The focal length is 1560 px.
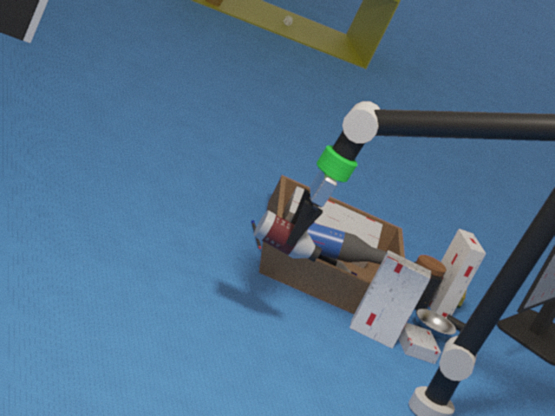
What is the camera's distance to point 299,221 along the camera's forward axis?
281.5 cm

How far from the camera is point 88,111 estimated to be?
352.8cm

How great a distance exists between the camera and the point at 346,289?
3.14 m

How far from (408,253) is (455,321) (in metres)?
0.34

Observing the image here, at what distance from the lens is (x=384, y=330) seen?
3085 millimetres

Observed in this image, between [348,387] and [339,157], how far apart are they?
424mm

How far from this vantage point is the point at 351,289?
3.14 meters

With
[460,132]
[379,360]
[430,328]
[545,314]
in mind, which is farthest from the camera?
[545,314]

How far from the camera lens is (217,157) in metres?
3.63

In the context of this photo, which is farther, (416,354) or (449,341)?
(416,354)

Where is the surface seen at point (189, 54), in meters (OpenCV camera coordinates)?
(-0.241, -0.421, 4.264)

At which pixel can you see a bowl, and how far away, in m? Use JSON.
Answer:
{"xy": [434, 323], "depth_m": 3.287}

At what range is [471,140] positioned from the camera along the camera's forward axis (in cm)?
475.1

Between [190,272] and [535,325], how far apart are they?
903 mm

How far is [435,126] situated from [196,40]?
1.78 meters

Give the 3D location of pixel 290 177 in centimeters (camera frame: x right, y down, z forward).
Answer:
(3.2, -7.4, 373.5)

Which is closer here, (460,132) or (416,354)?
(460,132)

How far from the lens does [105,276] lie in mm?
2820
